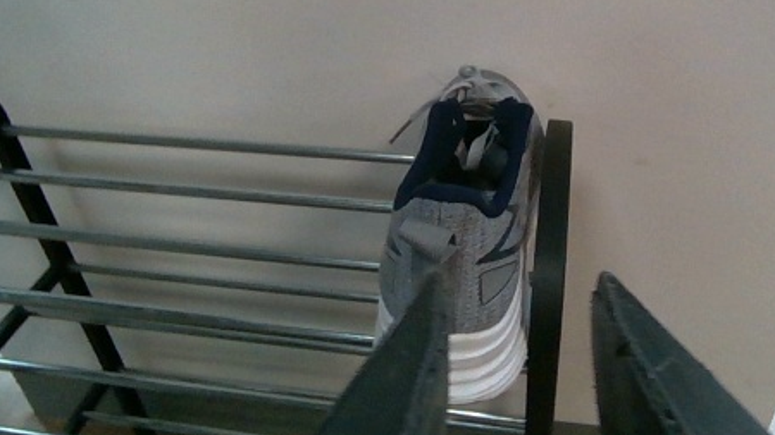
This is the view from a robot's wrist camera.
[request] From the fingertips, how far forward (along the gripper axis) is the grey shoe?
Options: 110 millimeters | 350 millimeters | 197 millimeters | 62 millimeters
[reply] 197 millimeters
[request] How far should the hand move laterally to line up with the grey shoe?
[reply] 8 millimeters to the left
